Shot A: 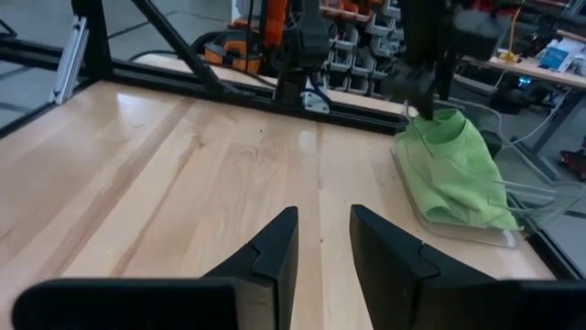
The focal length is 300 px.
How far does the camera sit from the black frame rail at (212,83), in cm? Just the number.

56.0

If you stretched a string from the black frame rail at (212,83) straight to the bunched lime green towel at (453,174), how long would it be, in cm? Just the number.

43.8

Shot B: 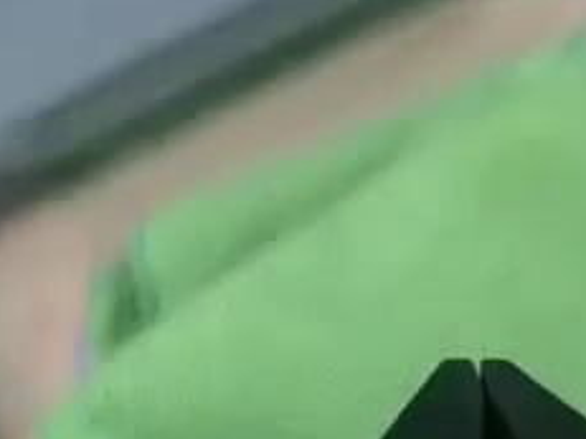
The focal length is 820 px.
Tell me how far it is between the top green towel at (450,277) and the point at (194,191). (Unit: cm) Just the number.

10.6

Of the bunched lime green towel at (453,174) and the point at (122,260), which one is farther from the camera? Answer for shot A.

bunched lime green towel at (453,174)

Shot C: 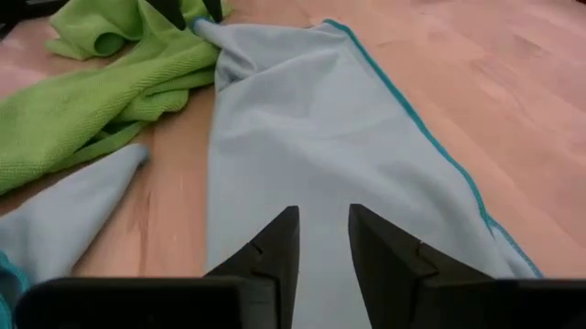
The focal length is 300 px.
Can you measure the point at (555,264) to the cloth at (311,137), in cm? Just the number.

16.2

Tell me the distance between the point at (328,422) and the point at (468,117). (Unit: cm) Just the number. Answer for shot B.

9.6

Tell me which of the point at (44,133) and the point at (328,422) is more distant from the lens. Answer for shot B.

point at (44,133)

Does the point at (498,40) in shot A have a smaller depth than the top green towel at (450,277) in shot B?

no

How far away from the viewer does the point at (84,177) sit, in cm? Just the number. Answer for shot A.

35.2

